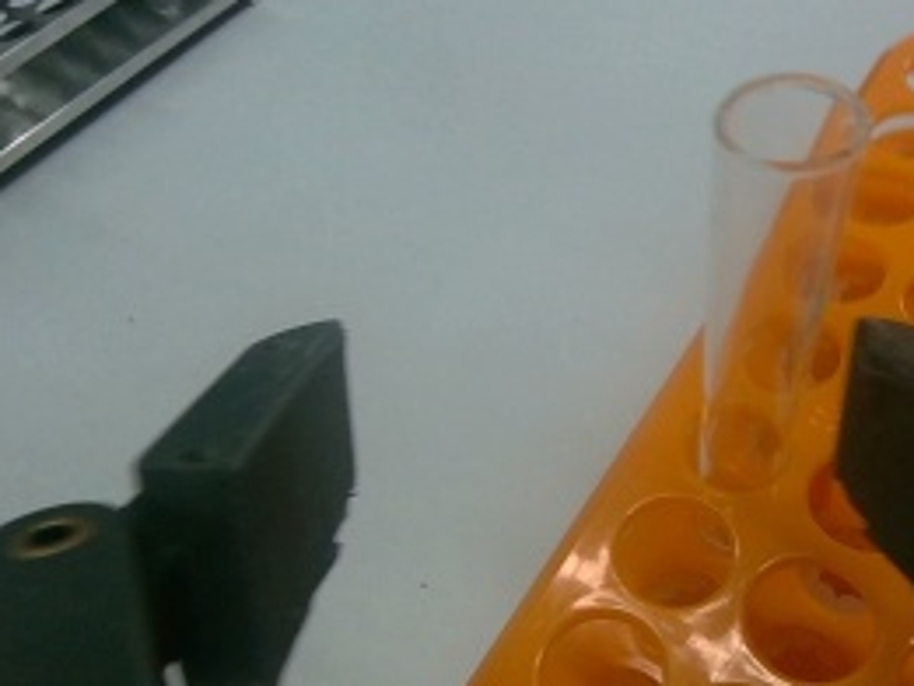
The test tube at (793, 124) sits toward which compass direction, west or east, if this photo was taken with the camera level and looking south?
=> west
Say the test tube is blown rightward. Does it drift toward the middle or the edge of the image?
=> the edge
